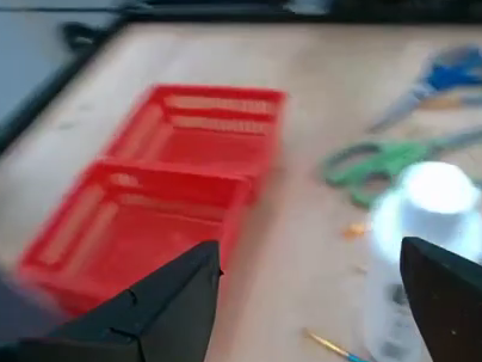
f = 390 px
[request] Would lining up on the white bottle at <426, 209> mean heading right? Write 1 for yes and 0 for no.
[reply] 1
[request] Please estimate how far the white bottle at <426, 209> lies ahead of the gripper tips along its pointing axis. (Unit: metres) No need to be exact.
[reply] To be level with the white bottle at <426, 209>, the gripper must still advance 0.04 metres.
